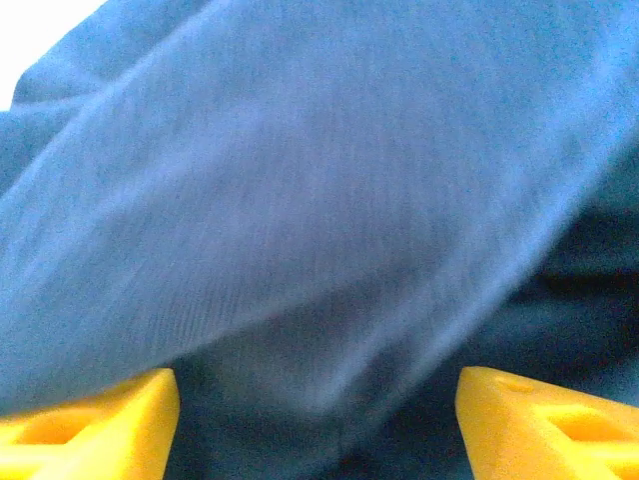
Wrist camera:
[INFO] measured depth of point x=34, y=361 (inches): 2.9
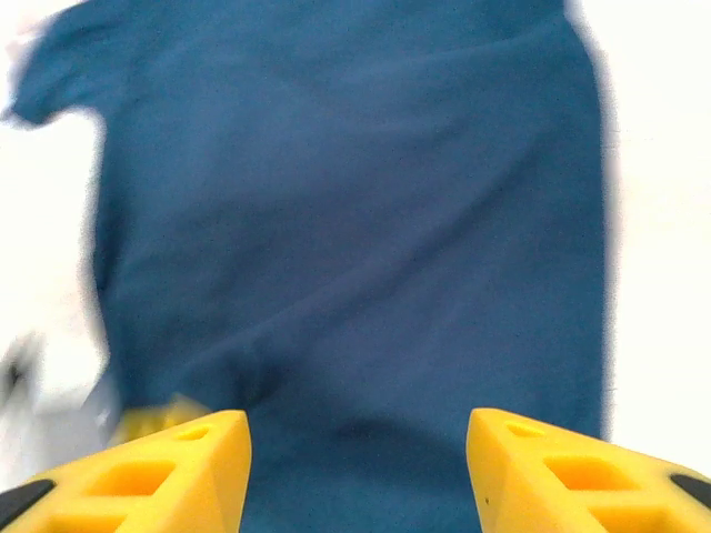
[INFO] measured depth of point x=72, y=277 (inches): 15.3
